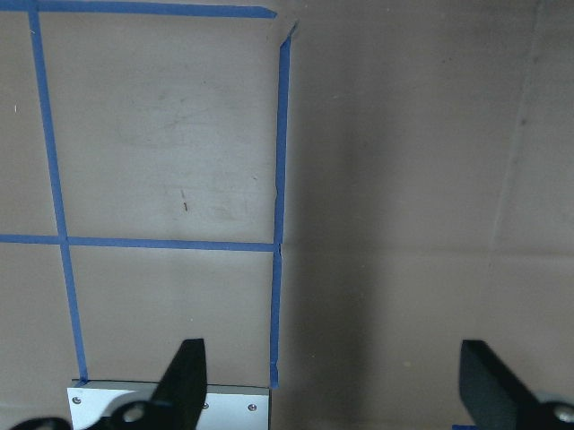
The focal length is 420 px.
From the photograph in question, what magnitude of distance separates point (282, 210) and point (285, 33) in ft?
0.583

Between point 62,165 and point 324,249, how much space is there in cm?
29.3

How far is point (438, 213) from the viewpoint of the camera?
0.455m

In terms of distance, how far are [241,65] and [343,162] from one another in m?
0.140

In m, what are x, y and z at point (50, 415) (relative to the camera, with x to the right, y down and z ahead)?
(-0.320, 0.264, 0.546)

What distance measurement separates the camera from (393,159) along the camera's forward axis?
0.436 m

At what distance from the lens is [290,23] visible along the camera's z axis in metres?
0.396

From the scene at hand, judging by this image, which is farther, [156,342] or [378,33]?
[156,342]

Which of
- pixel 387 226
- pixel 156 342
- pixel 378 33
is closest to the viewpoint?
pixel 378 33

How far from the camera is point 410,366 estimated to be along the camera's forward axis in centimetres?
51.8

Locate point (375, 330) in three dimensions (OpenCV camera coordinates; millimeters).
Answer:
(96, 139, 502)

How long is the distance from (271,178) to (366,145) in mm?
105

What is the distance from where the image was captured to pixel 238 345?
0.508 meters

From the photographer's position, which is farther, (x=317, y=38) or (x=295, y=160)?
(x=295, y=160)

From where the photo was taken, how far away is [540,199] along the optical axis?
450mm

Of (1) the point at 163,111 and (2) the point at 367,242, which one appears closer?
(1) the point at 163,111

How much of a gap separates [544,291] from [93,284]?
523 millimetres

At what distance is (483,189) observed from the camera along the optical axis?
1.465ft

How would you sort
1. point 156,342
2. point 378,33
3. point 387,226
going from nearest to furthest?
point 378,33 → point 387,226 → point 156,342

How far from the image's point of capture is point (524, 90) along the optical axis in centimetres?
41.4

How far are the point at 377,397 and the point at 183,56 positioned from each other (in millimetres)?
459

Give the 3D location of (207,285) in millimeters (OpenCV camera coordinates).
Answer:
(-100, 82, 483)

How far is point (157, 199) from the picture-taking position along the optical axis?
451mm
